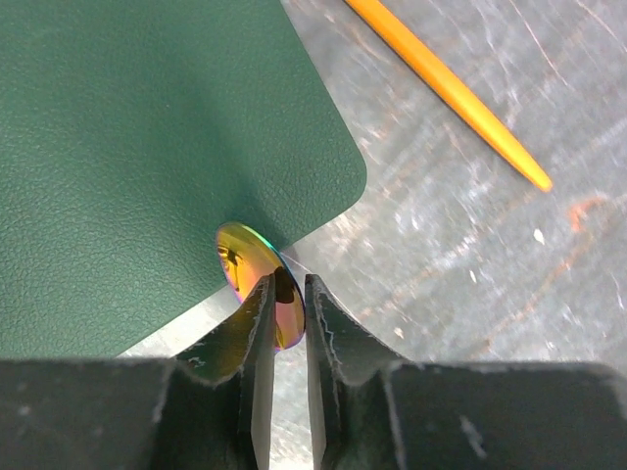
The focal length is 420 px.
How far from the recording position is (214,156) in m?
0.15

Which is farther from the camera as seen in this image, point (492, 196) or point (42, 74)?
point (492, 196)

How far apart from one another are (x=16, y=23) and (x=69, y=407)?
139mm

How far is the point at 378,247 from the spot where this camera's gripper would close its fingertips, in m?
0.04

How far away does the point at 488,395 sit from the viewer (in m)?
0.03

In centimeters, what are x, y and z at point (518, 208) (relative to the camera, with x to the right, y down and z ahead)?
(8.5, -1.1, 17.9)

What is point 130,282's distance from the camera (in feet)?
0.50

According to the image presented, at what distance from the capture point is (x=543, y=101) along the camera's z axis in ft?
0.55

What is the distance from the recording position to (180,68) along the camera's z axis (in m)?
0.14

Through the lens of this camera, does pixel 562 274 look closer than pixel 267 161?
No

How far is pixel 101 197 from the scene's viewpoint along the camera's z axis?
142 millimetres

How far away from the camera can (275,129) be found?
0.15 m

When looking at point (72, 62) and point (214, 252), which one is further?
point (214, 252)

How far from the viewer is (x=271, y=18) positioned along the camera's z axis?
0.14 m

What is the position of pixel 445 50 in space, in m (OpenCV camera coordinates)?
(0.047, -0.066, 0.153)

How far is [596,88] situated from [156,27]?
0.17 meters

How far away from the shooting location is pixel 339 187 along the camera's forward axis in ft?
0.52

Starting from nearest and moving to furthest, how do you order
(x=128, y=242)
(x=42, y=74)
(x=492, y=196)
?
(x=42, y=74) → (x=128, y=242) → (x=492, y=196)

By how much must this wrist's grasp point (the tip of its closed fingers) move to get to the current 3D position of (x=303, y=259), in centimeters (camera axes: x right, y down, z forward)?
(0.4, -0.8, 1.6)

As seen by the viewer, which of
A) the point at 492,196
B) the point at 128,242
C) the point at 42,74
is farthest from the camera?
the point at 492,196

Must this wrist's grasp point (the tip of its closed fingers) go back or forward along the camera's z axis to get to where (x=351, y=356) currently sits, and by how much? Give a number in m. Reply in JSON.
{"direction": "back", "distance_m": 0.071}

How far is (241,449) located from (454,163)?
0.14 m

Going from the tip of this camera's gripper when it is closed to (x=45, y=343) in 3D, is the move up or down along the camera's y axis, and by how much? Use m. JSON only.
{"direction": "down", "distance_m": 0.023}

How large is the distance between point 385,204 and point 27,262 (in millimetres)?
131

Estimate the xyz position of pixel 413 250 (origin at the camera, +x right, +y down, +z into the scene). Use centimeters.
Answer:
(4.1, 0.6, 17.4)

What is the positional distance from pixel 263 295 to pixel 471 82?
0.11 meters

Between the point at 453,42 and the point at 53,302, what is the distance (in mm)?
172
